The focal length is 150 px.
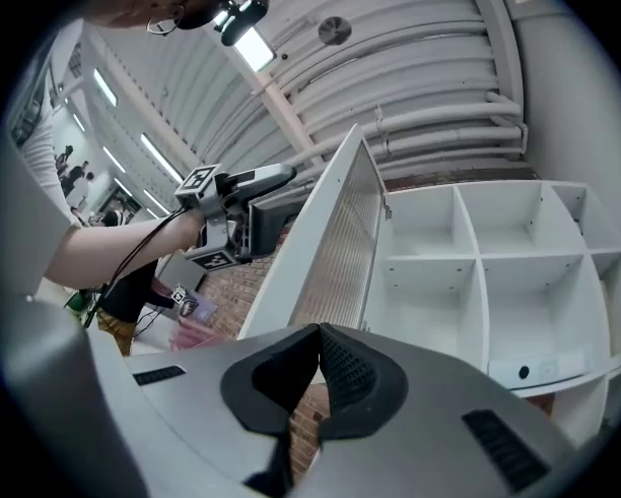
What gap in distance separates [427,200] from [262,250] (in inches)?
26.01

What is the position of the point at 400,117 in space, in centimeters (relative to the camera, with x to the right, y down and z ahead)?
(59.1, -88.2, 72.8)

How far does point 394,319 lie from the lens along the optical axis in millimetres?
524

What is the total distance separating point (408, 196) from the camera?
547 millimetres

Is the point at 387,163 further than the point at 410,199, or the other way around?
the point at 387,163

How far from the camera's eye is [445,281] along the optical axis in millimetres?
390

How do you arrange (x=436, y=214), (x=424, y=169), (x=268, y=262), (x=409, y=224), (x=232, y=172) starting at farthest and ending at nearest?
(x=232, y=172)
(x=268, y=262)
(x=424, y=169)
(x=409, y=224)
(x=436, y=214)

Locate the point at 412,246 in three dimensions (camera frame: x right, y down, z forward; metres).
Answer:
(0.491, -0.010, 0.650)

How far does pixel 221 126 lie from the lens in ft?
5.638

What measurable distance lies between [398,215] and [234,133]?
2422 mm

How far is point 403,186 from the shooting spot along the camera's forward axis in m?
1.044

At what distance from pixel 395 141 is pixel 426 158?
0.274 metres

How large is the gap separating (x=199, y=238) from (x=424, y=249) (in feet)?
2.631

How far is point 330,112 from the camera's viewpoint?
1.195m

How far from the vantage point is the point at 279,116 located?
1213 mm

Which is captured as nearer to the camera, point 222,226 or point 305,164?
point 222,226

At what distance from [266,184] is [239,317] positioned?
1319 mm

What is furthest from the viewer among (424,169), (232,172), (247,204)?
(232,172)

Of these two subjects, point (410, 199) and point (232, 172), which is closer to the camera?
point (410, 199)

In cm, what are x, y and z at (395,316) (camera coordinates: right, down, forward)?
(33.2, 27.0, 52.9)

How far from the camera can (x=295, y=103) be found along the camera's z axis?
121.0 cm

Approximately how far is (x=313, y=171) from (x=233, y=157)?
1.698 meters

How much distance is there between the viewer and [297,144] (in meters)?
1.422
